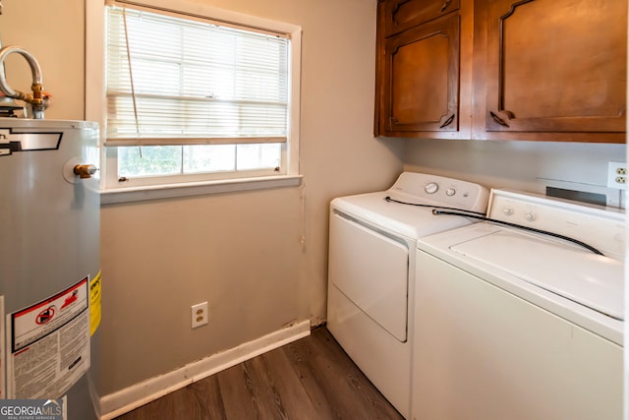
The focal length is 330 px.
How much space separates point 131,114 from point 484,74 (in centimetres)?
157

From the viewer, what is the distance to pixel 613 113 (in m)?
1.11

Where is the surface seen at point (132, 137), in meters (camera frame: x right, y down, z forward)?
(-0.80, -0.32, 1.45)

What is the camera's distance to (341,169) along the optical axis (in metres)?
2.10

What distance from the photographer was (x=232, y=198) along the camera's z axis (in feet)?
5.72

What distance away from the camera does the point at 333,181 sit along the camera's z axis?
2080 mm

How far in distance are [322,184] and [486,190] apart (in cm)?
92

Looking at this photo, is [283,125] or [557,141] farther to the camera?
[283,125]

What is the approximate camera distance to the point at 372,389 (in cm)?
171

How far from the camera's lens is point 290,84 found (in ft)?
5.96

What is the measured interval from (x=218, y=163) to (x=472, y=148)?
1.44 m

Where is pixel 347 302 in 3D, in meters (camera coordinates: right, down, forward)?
(0.19, 0.53, 1.90)

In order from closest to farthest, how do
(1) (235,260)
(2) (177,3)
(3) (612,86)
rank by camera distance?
(3) (612,86) → (2) (177,3) → (1) (235,260)

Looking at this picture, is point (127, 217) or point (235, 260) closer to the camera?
point (127, 217)

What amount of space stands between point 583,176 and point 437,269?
830 millimetres

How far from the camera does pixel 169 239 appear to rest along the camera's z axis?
5.22 feet

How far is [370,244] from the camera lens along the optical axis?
1679 millimetres

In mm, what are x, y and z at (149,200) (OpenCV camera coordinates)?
(-754, -45, 1519)

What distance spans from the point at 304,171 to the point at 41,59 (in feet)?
4.08

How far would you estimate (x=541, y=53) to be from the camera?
129 centimetres

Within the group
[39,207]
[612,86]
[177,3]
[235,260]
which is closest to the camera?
[39,207]

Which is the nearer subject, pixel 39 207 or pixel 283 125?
pixel 39 207

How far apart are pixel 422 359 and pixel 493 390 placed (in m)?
0.33
